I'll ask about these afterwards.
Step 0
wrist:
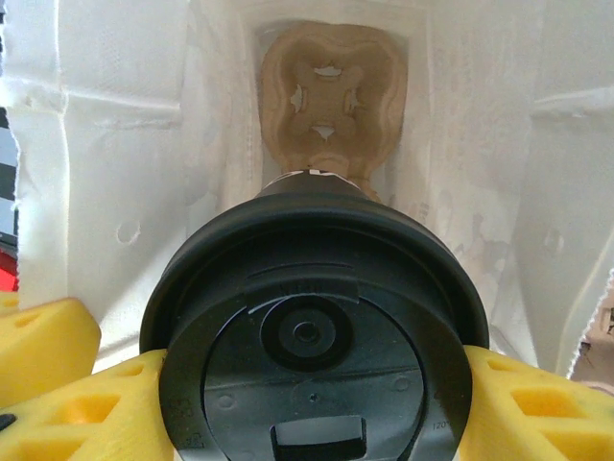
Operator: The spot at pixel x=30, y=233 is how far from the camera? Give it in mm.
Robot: Approx. 87 millimetres
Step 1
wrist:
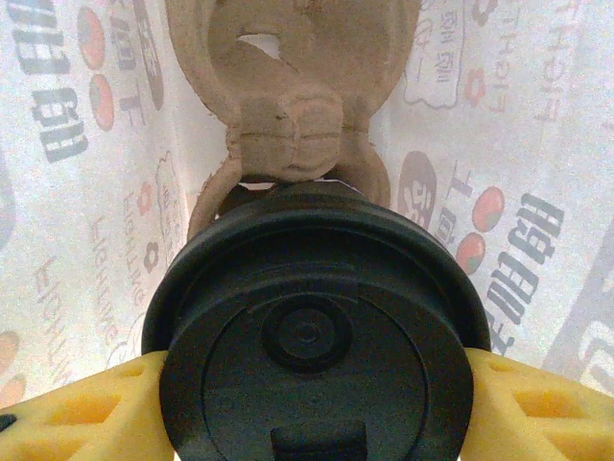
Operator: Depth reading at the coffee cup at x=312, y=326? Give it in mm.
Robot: Approx. 74 millimetres
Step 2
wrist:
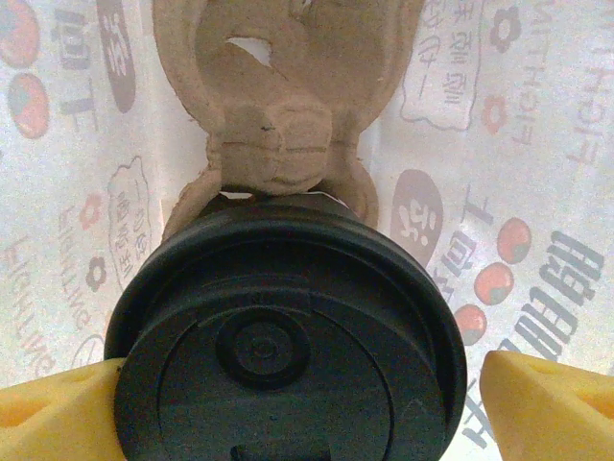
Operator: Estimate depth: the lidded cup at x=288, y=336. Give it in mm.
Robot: Approx. 77 millimetres
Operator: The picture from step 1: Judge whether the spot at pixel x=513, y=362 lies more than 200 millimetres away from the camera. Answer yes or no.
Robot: No
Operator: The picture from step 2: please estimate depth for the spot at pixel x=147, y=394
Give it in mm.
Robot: Approx. 78 millimetres
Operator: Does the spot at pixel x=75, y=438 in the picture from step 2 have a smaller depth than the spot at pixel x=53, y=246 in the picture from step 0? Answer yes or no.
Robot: Yes
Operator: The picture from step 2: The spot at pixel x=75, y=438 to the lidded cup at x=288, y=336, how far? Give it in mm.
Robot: Approx. 44 millimetres
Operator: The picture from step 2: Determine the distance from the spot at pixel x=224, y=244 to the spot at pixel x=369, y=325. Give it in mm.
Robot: Approx. 38 millimetres
